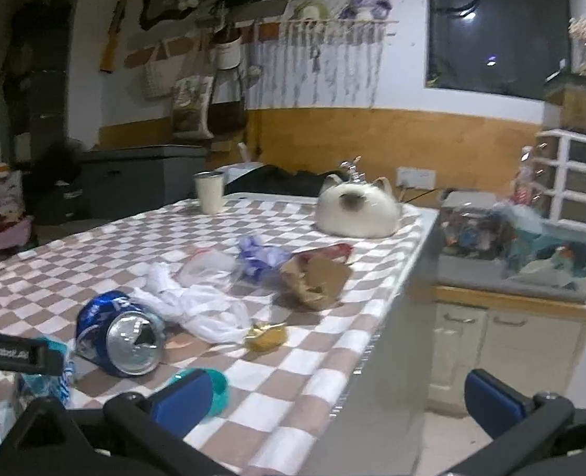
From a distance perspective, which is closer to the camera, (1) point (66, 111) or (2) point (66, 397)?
(2) point (66, 397)

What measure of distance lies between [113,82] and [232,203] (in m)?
1.936

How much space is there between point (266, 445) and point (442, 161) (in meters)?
1.613

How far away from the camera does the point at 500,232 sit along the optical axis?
1253mm

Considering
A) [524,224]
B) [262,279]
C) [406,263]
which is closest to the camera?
[262,279]

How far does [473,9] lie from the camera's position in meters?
1.458

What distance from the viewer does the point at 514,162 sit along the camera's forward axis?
1.476 meters

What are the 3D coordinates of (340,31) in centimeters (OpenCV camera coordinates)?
(19.5, -98.5, 165.5)

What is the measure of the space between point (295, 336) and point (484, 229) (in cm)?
112.0

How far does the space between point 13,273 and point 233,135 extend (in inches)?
60.64

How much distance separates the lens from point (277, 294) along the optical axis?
507mm

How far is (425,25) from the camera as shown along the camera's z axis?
5.002 ft

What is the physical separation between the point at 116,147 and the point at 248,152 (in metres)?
1.166

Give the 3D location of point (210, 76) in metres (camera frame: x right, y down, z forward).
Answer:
(-0.463, -0.885, 1.969)

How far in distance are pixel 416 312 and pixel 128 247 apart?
1.875 feet

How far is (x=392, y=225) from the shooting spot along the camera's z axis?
0.786m

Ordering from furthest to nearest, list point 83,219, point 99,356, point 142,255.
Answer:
point 83,219, point 142,255, point 99,356

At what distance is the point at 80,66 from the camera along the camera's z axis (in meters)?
2.189

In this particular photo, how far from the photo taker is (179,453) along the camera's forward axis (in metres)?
0.062

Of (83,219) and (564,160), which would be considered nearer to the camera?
(564,160)

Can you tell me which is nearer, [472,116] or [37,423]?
[37,423]

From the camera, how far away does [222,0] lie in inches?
72.29

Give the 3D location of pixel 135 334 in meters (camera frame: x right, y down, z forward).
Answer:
(-0.141, 0.081, 0.317)
